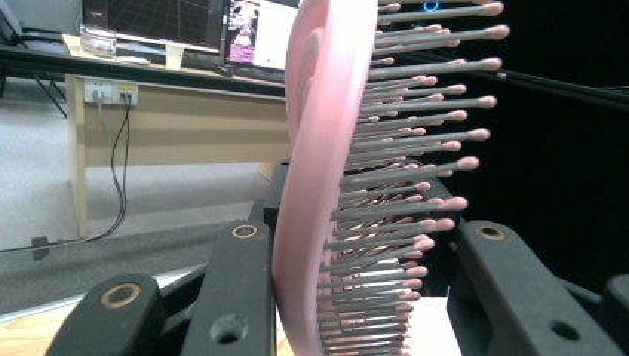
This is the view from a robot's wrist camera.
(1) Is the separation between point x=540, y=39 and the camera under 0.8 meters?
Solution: nope
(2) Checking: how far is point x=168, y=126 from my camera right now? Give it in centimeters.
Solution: 137.8 centimeters
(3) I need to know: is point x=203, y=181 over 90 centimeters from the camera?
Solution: yep
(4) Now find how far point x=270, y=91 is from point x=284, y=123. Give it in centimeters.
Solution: 55.1 centimeters
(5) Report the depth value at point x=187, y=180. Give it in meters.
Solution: 2.043 meters
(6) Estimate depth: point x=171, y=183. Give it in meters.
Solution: 1.959 meters
